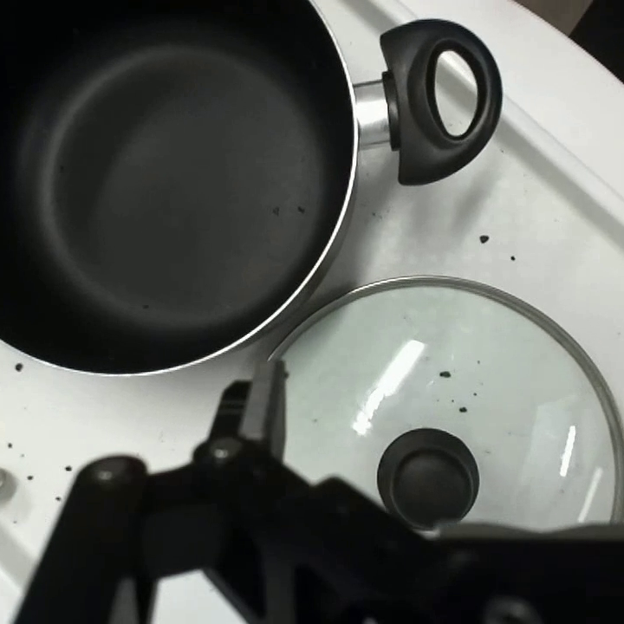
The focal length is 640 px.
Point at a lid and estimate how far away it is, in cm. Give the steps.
Location: (453, 412)
Edge pixels: (449, 522), (451, 278)
Size in pixels = sqrt((451 - 449)^2 + (522 - 278)^2) = 244 px
Real size ≈ 15.3 cm
Depth = focal length * real size / size in pixels = 640 * 15.3 / 244 = 40.1 cm
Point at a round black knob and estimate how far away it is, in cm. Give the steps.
Location: (426, 464)
Edge pixels: (380, 492), (475, 463)
Size in pixels = sqrt((475 - 380)^2 + (492 - 463)^2) = 99 px
Real size ≈ 5.8 cm
Depth = focal length * real size / size in pixels = 640 * 5.8 / 99 = 37.5 cm
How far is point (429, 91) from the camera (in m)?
0.316
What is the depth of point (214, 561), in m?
0.115
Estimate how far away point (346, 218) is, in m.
0.334
